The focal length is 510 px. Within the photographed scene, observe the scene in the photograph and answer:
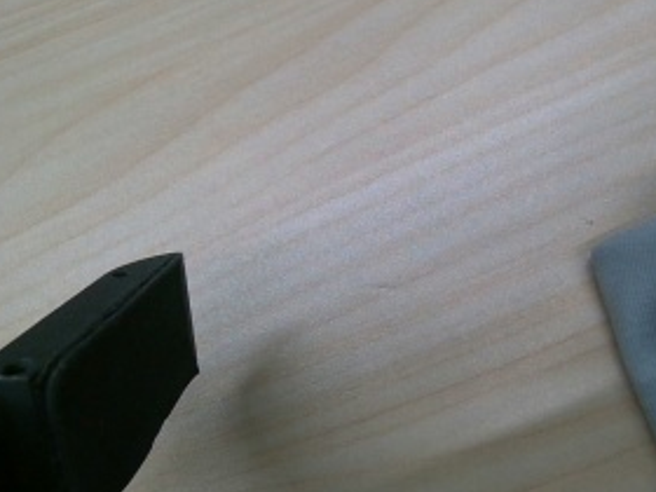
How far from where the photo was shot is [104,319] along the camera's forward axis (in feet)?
0.23

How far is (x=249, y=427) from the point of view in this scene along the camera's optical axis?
0.10 m

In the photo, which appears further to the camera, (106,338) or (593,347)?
(593,347)

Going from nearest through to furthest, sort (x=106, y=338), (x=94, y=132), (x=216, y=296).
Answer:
(x=106, y=338) → (x=216, y=296) → (x=94, y=132)

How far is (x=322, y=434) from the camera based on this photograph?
101mm

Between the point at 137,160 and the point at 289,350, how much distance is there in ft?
0.21

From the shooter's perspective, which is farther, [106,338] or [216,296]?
[216,296]

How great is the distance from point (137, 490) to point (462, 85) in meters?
0.12

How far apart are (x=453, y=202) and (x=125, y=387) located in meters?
0.07

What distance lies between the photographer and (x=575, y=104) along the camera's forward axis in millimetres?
115

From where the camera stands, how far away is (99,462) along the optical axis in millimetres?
68

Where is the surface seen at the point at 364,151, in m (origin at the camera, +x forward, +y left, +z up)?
(0.122, -0.009, 0.023)

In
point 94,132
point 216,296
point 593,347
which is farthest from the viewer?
point 94,132

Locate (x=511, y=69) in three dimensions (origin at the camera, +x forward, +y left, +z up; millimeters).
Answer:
(122, -46, 44)

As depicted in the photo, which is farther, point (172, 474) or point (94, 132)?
point (94, 132)

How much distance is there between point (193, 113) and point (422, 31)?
0.06m

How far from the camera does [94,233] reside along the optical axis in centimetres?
13.0

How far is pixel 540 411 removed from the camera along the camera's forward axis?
0.09m

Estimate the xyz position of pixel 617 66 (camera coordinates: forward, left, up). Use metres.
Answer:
(0.116, -0.070, 0.044)

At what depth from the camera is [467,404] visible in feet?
0.32

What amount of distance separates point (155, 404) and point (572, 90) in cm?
11.1

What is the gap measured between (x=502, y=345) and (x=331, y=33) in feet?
0.30

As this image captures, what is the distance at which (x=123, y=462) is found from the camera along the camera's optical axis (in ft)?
0.24
